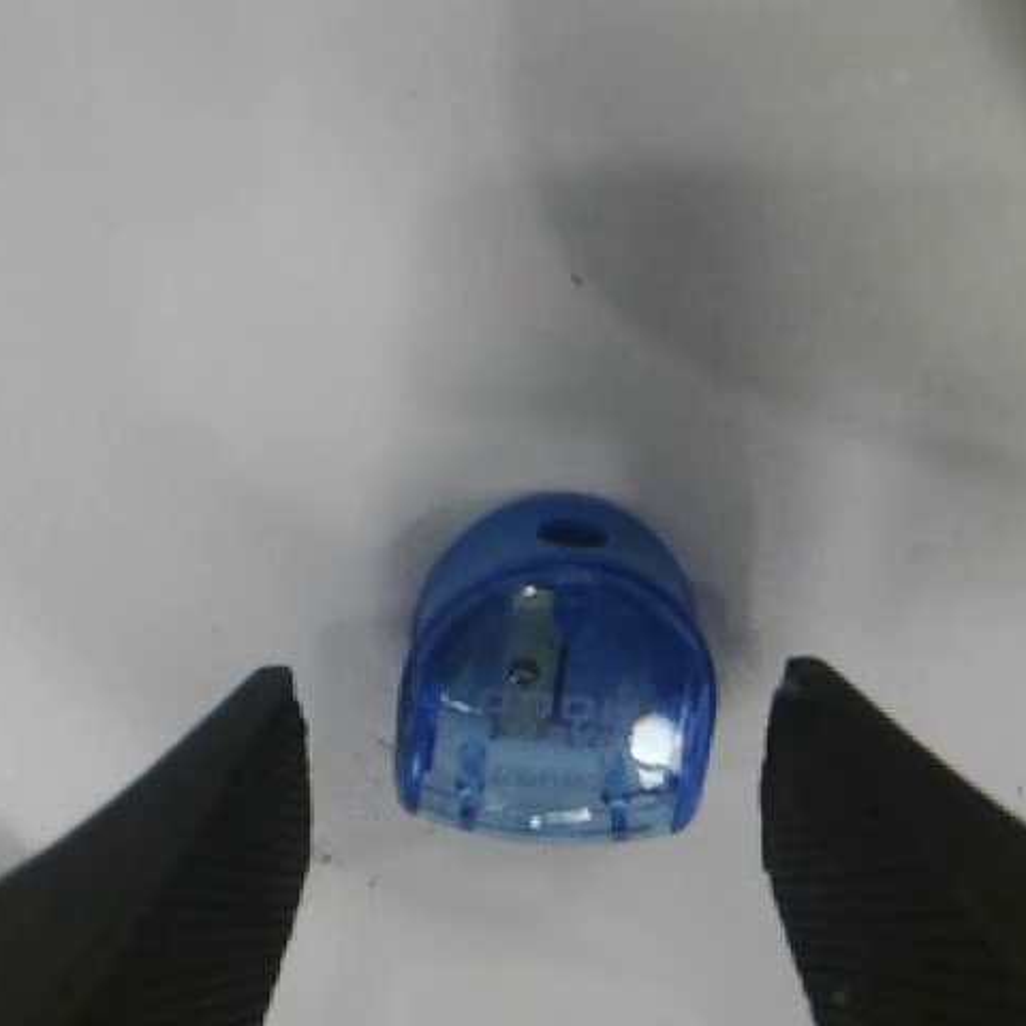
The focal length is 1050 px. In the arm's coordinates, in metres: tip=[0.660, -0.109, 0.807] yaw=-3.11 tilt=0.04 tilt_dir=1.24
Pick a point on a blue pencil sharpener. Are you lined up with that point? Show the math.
Blue pencil sharpener: at (558, 695)
Spot straight below the gripper: (530, 692)
Offset right in the picture ~ 0.003 m
Offset up in the picture ~ 0.001 m
Picture right, in the arm's axes = (cos(yaw), sin(yaw)) = (cos(-3.11), sin(-3.11)) = (-1.000, -0.032)
Picture up, in the arm's axes = (-sin(yaw), cos(yaw)) = (0.032, -1.000)
Move = offset right * picture right + offset up * picture up = 0.003 * (-1.000, -0.032) + 0.001 * (0.032, -1.000) = (-0.003, -0.001) m
Target = tip + move = (0.660, -0.109) + (-0.003, -0.001) = (0.657, -0.110) m
Distance to move = sqrt((-0.003)**2 + (-0.001)**2) = 0.003 m
Lined up (within 0.02 m)? 0.003 < 0.02, so yes
